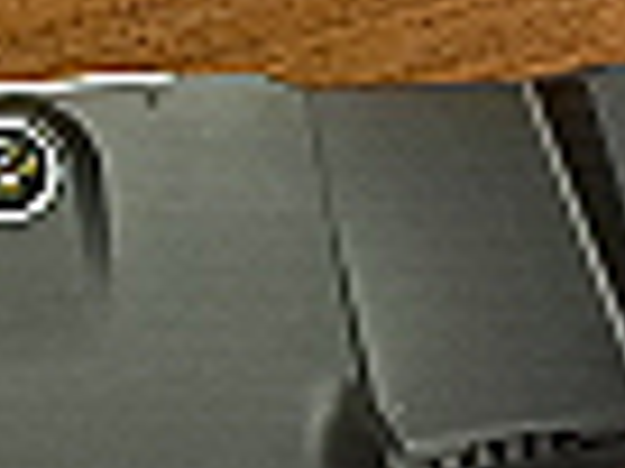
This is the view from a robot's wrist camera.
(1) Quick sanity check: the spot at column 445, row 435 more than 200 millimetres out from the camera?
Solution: Yes.
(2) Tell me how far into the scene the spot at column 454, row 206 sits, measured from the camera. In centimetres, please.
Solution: 52.7 centimetres.
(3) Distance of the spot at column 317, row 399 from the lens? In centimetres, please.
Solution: 43.3 centimetres.
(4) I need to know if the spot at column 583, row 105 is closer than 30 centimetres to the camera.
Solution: No.
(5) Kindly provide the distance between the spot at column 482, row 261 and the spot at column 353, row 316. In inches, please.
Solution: 4.1 inches.
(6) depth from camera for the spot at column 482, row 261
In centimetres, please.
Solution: 52.1 centimetres.
